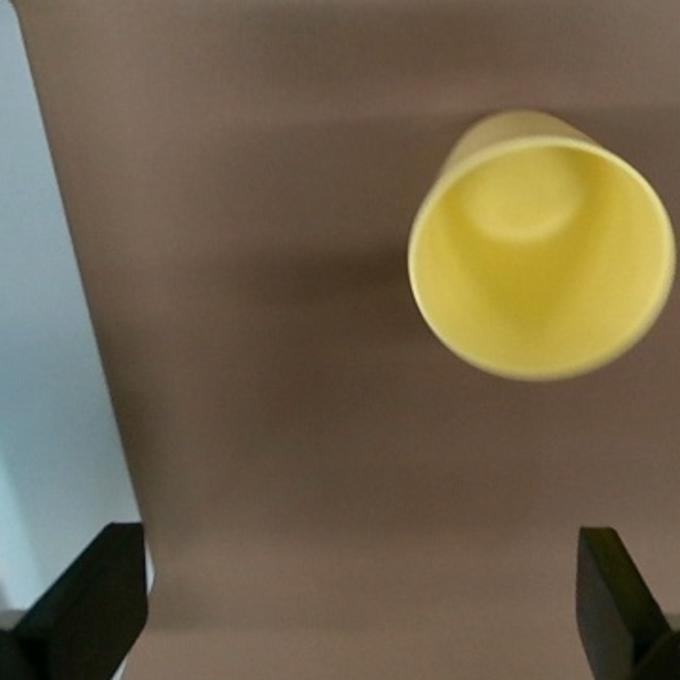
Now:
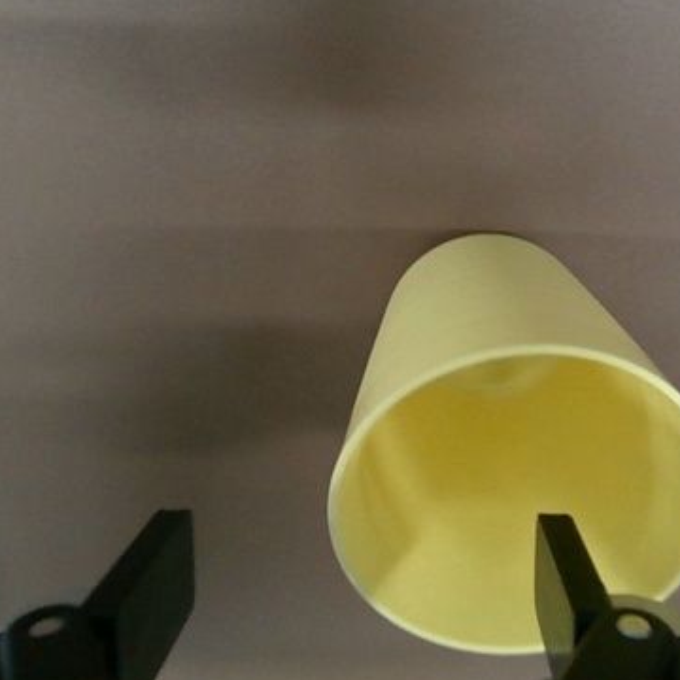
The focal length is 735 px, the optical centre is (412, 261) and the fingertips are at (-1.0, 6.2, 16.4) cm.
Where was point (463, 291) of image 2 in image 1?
[489, 130]
